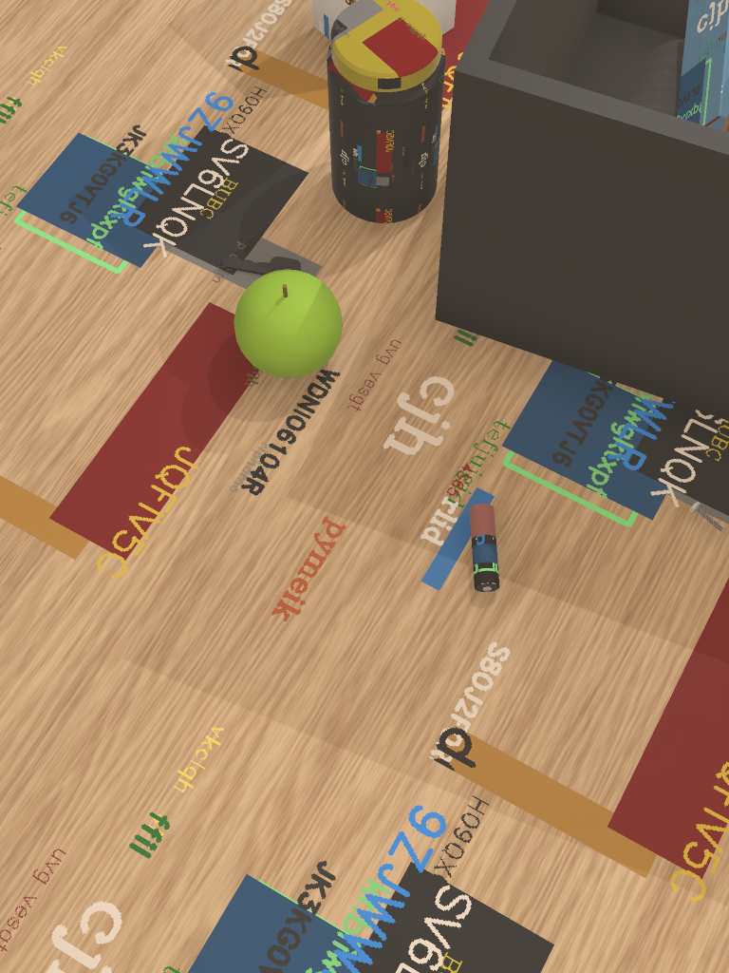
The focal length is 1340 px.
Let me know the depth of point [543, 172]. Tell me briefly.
Close to 689 mm.

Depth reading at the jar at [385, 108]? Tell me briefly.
Depth: 777 mm.

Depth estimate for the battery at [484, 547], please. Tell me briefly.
About 764 mm from the camera.

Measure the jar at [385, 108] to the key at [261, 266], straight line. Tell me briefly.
Roughly 140 mm.

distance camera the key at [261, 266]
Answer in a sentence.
I'd say 863 mm.

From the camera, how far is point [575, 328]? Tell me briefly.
Maybe 796 mm.

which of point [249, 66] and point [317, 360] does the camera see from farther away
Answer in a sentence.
It's point [249, 66].

